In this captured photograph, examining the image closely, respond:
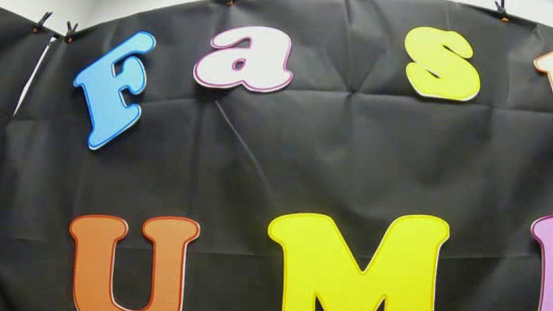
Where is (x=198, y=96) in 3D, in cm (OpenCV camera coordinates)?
(-19.0, -17.4, 80.8)

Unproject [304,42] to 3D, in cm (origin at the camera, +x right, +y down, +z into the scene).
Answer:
(7.1, -35.7, 86.0)

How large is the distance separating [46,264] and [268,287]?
1.908 feet

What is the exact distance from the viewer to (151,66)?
0.89 meters

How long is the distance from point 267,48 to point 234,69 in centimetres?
11.1

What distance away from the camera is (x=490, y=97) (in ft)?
2.24

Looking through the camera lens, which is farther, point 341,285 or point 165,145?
point 165,145

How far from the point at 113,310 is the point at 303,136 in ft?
1.98

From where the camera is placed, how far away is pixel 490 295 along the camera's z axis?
0.48m

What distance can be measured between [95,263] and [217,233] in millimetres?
311

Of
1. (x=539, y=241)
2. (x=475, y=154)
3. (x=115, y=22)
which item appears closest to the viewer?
(x=539, y=241)

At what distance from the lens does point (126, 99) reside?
849mm

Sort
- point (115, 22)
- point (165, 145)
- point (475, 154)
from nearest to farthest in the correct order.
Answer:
point (475, 154) → point (165, 145) → point (115, 22)

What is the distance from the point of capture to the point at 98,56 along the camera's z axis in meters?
0.91

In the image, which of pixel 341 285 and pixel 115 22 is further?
pixel 115 22

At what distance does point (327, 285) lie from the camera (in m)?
0.56

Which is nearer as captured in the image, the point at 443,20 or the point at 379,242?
the point at 379,242

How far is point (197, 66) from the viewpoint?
855 mm

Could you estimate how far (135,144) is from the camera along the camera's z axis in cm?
77.7

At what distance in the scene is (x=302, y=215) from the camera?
62.9cm

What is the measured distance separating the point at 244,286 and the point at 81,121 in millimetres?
694

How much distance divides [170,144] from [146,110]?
15.3 cm

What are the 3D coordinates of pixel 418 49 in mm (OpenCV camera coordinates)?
(362, -341, 786)
